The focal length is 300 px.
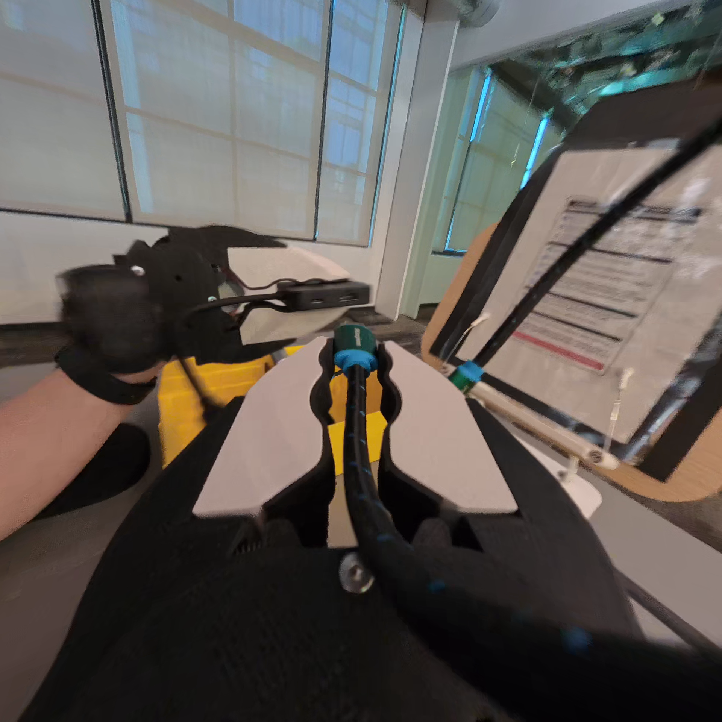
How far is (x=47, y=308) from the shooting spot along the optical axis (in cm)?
211.4

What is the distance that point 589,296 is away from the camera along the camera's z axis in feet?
1.102

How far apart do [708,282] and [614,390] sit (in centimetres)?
12.0

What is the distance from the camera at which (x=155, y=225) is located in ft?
7.606

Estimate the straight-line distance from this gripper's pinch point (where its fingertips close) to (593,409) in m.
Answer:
0.302

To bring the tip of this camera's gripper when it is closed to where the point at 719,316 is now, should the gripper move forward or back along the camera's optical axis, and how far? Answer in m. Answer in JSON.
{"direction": "forward", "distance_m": 0.121}

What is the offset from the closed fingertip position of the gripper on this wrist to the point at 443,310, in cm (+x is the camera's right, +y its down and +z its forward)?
(12.9, -7.1, 32.2)

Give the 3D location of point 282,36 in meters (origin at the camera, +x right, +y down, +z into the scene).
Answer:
(-0.602, -2.490, 2.326)

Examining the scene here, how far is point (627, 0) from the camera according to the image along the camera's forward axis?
1857 mm

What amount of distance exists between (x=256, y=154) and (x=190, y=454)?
10.308 feet

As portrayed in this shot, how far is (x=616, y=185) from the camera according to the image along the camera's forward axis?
33.2cm

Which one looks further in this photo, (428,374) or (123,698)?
(428,374)

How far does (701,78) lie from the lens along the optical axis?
3.198 meters

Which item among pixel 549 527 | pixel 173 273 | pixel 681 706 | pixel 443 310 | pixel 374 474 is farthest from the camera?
pixel 443 310

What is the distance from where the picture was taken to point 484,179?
4258mm

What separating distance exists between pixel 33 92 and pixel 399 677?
3018mm

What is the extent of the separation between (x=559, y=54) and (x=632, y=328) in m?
4.089

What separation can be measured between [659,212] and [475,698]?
0.433 meters

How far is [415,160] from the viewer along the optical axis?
3105mm

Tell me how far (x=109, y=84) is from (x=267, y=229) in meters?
1.271

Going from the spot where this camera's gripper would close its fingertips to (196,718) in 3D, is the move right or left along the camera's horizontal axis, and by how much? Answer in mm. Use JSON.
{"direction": "left", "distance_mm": 19}

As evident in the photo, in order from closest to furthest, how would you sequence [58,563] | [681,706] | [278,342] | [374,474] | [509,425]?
[681,706] < [278,342] < [58,563] < [374,474] < [509,425]

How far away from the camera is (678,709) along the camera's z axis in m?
0.034

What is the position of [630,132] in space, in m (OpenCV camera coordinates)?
(0.296, -0.251, 0.333)

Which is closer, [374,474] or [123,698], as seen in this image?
[123,698]

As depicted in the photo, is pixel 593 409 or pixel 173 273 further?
pixel 593 409

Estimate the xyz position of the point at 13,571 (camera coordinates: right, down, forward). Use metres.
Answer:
(-0.299, 0.180, 0.260)
